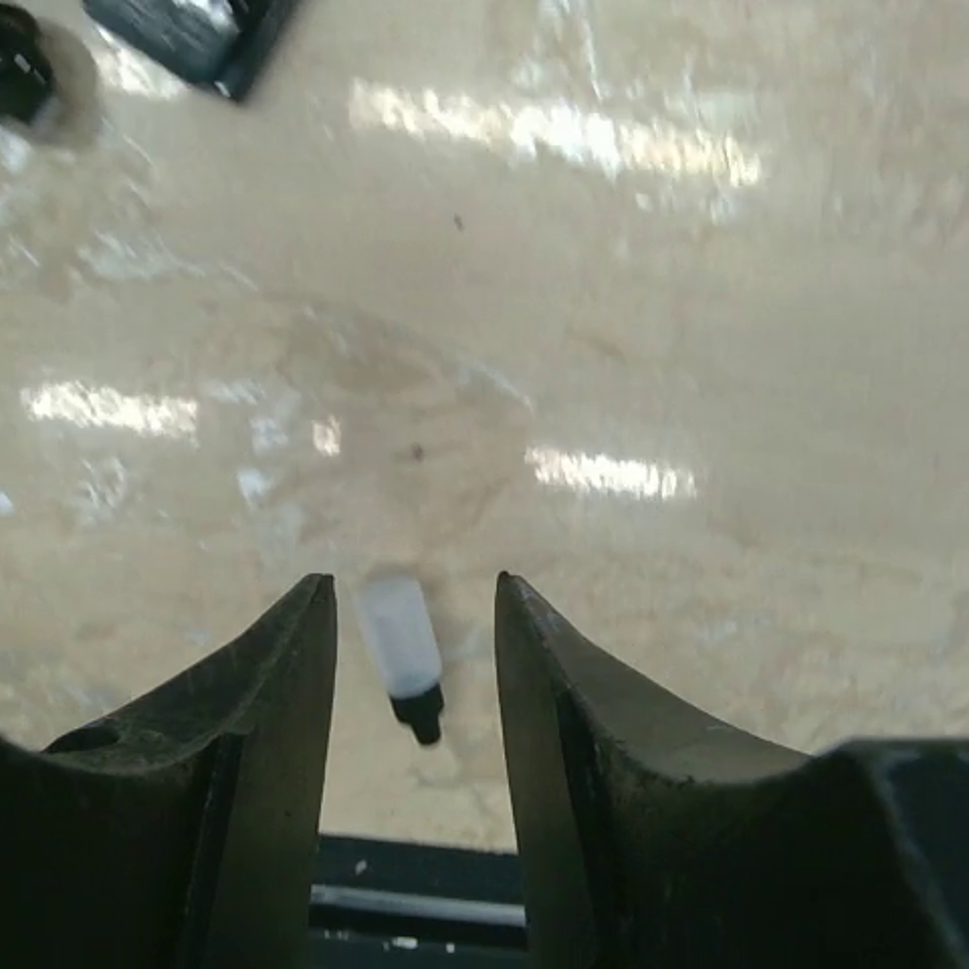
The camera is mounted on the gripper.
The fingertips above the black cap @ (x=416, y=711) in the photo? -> Yes.
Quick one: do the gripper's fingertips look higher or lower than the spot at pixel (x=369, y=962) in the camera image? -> In the camera image, the gripper's fingertips appear higher than the spot at pixel (x=369, y=962).
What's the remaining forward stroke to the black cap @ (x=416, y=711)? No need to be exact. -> 0.02 meters more.
